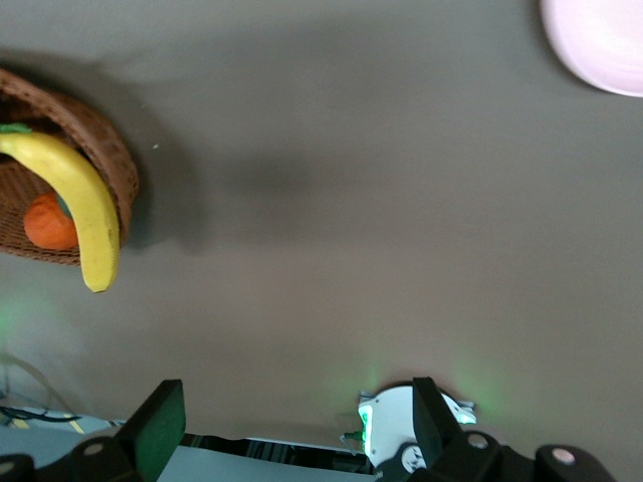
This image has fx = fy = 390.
To get rid of the banana with a single half-width crop, which side should I cut away, right or left? Answer: left
Between the pink plate seen at (595, 35) and the image centre, which has the smaller pixel x-coordinate, the object or the centre? Answer: the centre
To back off from the banana, should the gripper head left or right in the camera's view? Answer: right
To tow the pink plate seen at (595, 35) toward the nearer side edge of the picture, do you pull it left? Answer: no
